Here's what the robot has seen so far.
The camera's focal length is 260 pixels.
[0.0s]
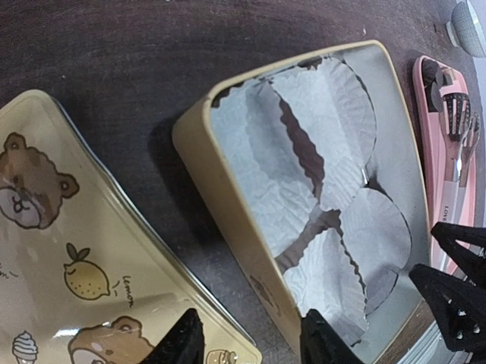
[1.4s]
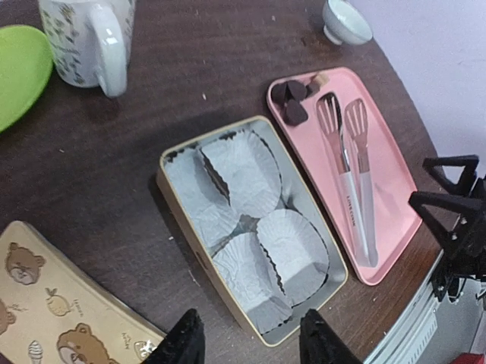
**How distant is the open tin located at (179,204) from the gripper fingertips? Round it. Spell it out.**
Thirteen centimetres.

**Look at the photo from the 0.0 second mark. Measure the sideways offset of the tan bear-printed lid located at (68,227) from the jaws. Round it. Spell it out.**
Seven centimetres to the left.

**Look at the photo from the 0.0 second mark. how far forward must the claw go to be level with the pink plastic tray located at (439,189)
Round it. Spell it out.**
Seventeen centimetres.

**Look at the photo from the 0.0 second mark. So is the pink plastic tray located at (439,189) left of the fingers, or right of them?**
Right.

